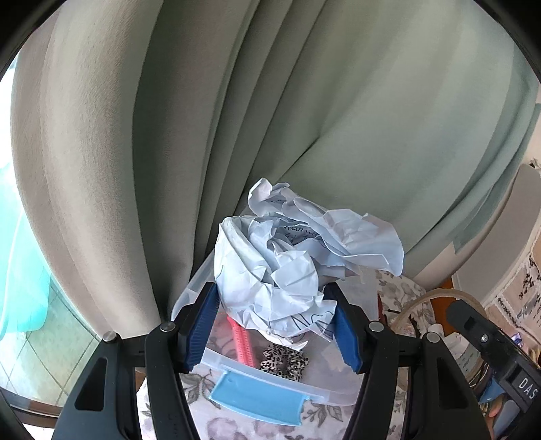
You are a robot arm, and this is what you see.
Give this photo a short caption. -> Gripper holding crumpled paper over a bin
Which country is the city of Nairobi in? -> Nairobi is in Kenya.
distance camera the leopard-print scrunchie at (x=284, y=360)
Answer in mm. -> 280
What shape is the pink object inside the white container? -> Long and narrow
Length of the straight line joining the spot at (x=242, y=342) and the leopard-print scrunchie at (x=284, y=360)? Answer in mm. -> 73
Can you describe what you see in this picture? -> My black gripper fingers are around a crumpled piece of white paper above a white plastic container with a pink item and an animal-print item in it, on floral fabric in front of pale curtains.
